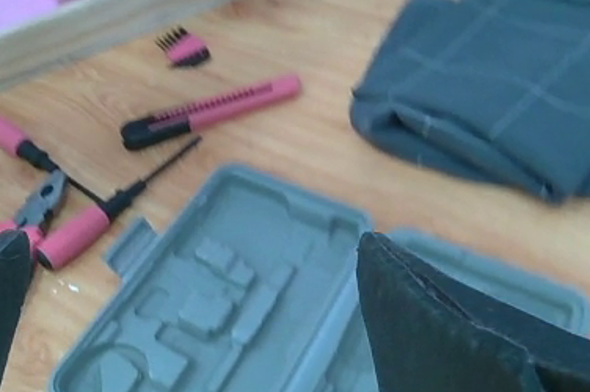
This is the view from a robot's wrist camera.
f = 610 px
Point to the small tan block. I can't tell, because I don't see any small tan block.
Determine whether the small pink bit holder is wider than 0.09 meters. No
